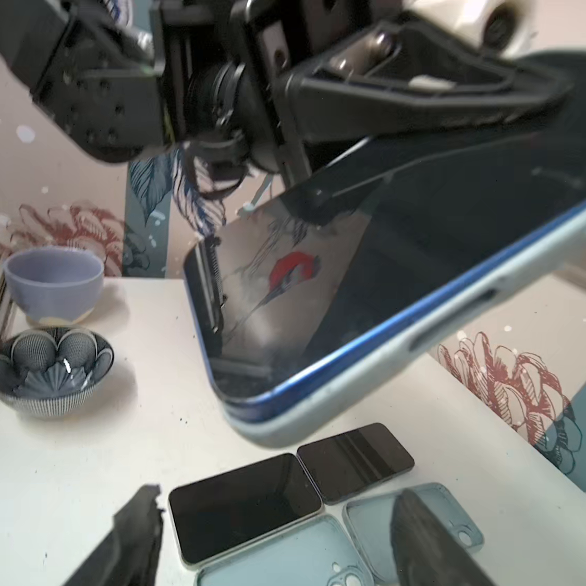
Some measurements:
From end to end, how long is the black phone at pixel <230, 508>?
143 mm
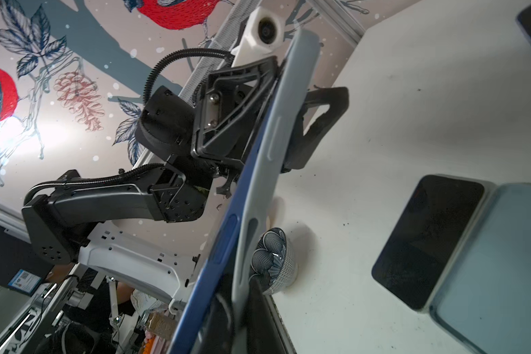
From end to end, how long is the phone at pixel <444, 201>?
145 mm
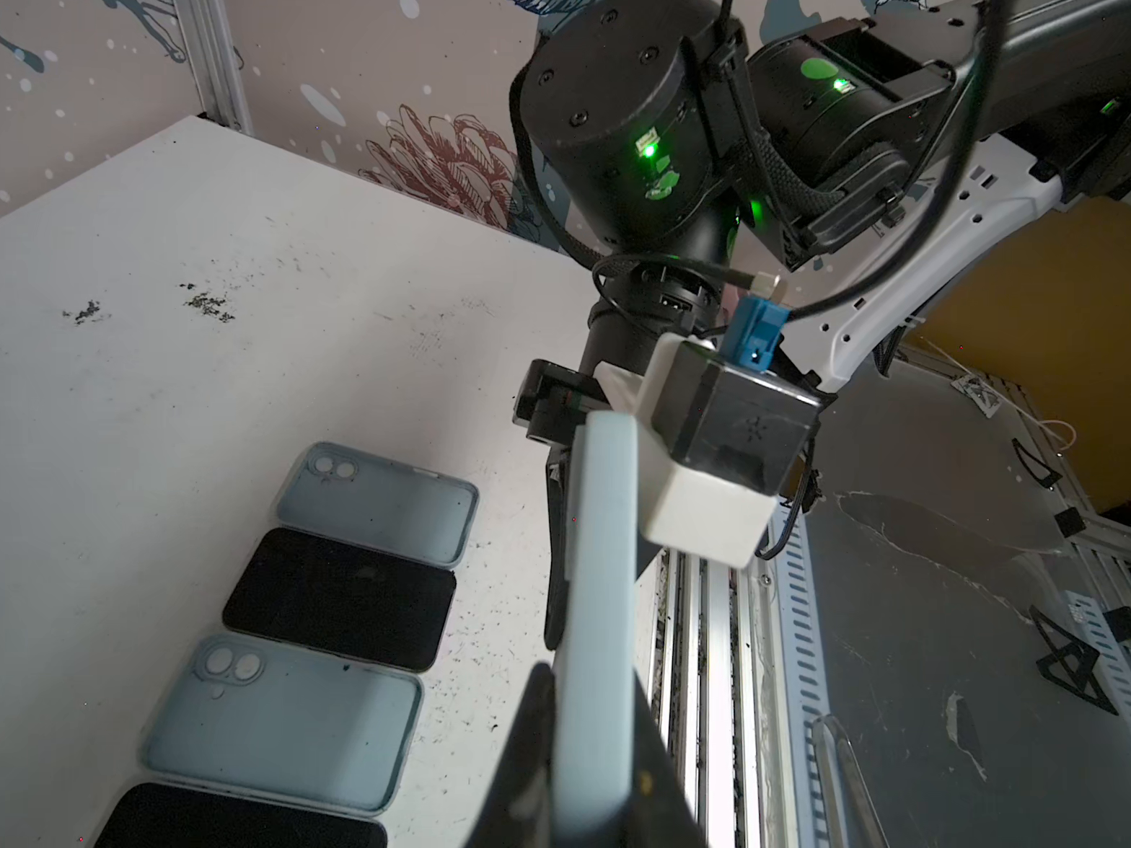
From end to end, how long is the pale blue case at pixel <305, 732>?
150 mm
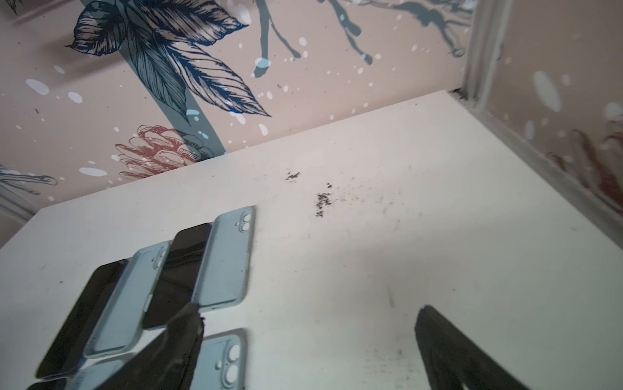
From end to end, how long is the peeled-back case at pixel <221, 280>?
152 mm
